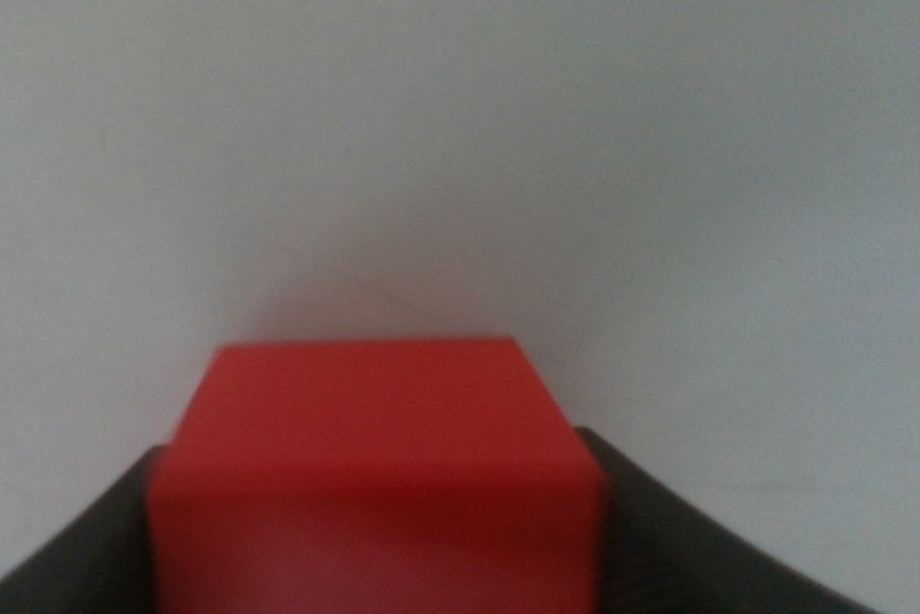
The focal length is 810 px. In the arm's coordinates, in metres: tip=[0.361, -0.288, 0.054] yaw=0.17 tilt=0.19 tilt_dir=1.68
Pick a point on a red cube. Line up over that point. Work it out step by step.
Red cube: pixel (377, 472)
Going straight down, the gripper lands at: (387, 490)
Offset right in the image ≈ -0.001 m
Offset up in the image ≈ 0.010 m
Image right, in the arm's axes = (cos(yaw), sin(yaw)) = (cos(0.17), sin(0.17)) = (0.986, 0.169)
Image up, in the arm's axes = (-sin(yaw), cos(yaw)) = (-0.169, 0.986)
Move = offset right * image right + offset up * image up = -0.001 * (0.986, 0.169) + 0.010 * (-0.169, 0.986) = (-0.003, 0.010) m
Goal = tip + move = (0.361, -0.288) + (-0.003, 0.010) = (0.358, -0.278) m
Length of the move = sqrt((-0.003)^2 + 0.010^2) = 0.010 m
Already lined up (within 0.02 m)? 0.010 < 0.02, so yes
